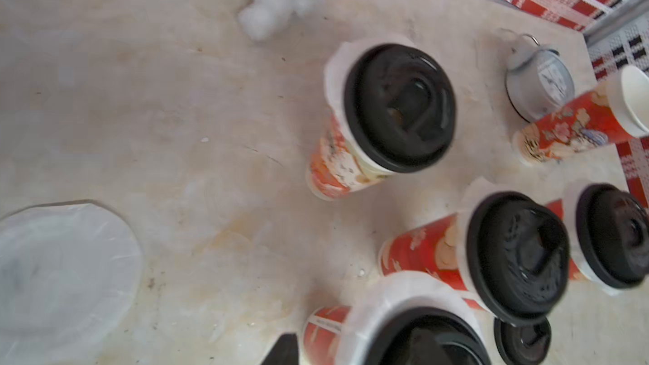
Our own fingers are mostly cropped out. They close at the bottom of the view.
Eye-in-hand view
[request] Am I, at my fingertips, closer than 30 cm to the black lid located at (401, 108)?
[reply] yes
